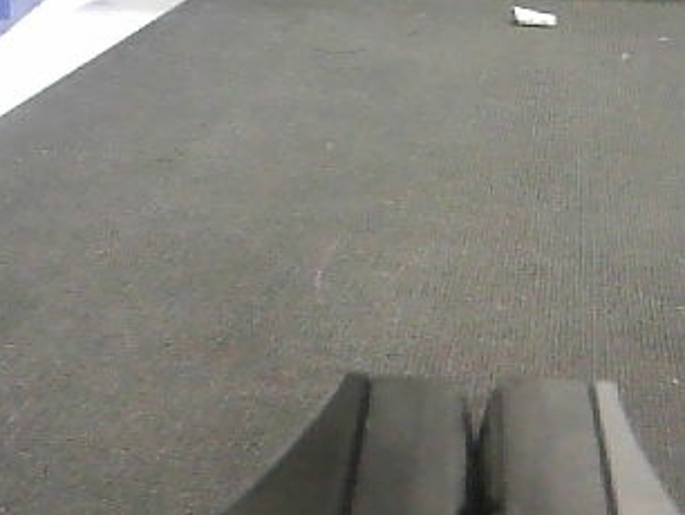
does pixel <397, 142> sit closer to the lens than pixel <16, 384> does
Reply YES or NO.
NO
How far does the camera sit from pixel <218, 444>? Answer in a sentence.
The depth of pixel <218, 444> is 0.356 meters.
Estimate the distance from the camera to pixel <428, 101>. Answer in a sentence.
The z-distance from the camera to pixel <428, 101> is 0.685 meters.
distance camera pixel <592, 106>
Answer in a sentence.
The z-distance from the camera to pixel <592, 106> is 0.684 meters.
